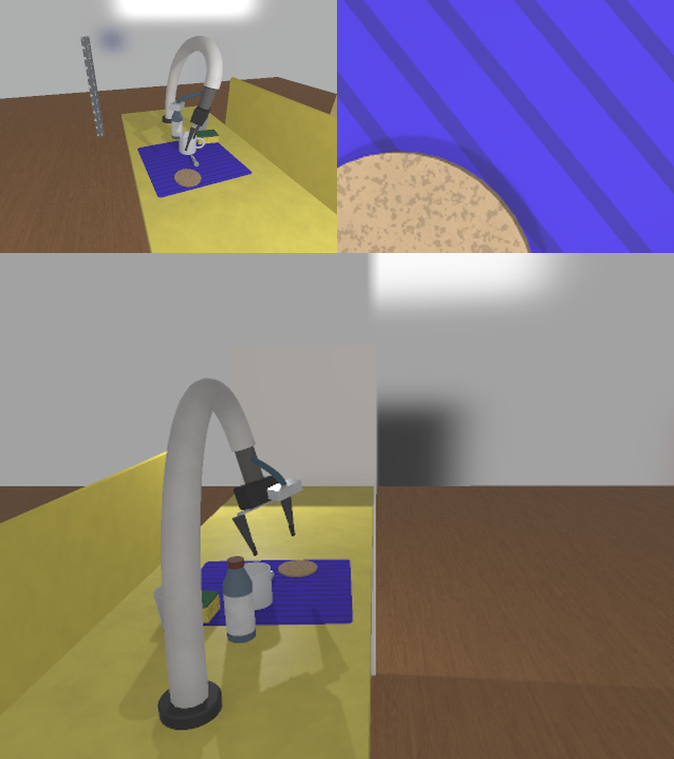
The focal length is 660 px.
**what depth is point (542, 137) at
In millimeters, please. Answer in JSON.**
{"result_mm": 224}

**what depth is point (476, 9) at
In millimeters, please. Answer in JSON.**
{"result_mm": 227}

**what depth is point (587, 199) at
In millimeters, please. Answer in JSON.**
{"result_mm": 222}

